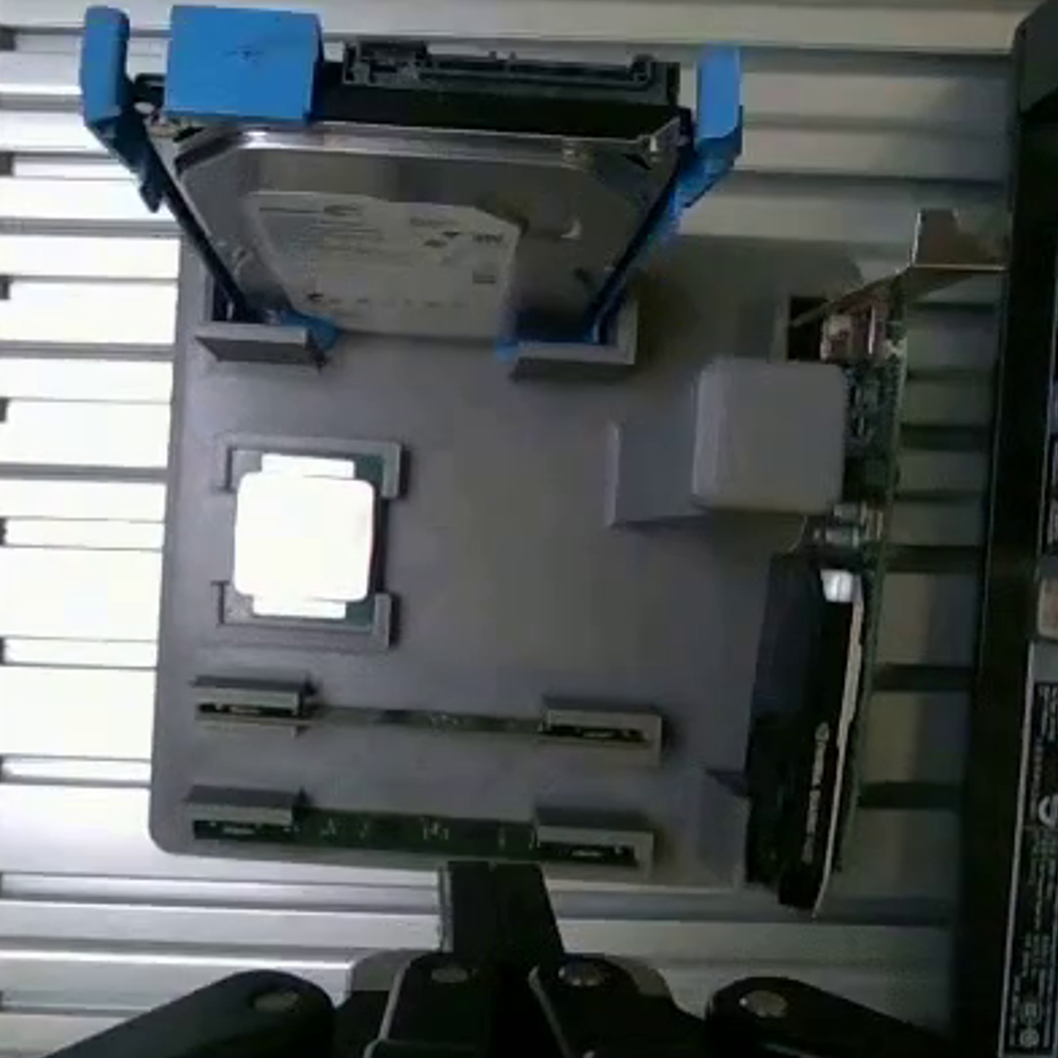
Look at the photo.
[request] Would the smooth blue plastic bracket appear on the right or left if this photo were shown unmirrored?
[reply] left
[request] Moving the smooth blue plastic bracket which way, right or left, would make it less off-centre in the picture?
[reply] right
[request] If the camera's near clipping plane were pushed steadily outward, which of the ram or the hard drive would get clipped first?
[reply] the hard drive
